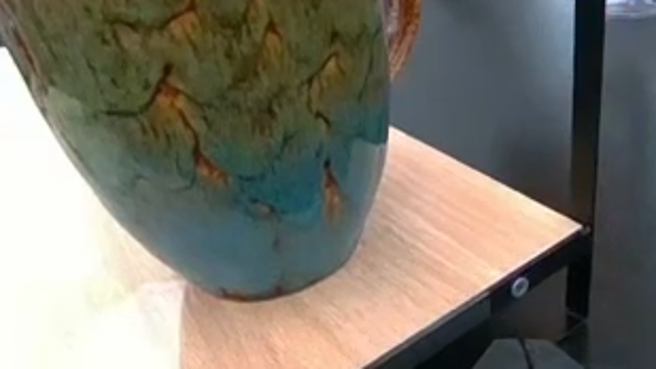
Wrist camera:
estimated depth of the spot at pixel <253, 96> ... 176 millimeters
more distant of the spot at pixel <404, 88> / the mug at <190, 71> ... the spot at pixel <404, 88>
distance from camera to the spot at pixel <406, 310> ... 214 millimeters
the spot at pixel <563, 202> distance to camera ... 321 millimeters
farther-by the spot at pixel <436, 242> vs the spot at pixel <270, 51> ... 65 millimeters
